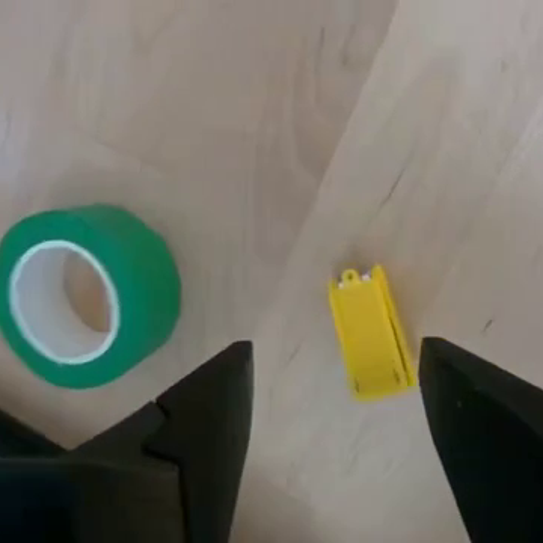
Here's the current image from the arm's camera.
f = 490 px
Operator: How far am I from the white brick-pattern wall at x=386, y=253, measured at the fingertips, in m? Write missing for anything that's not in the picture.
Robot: missing
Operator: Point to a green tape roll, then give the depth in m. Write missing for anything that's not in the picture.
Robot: x=83, y=296, 0.187 m
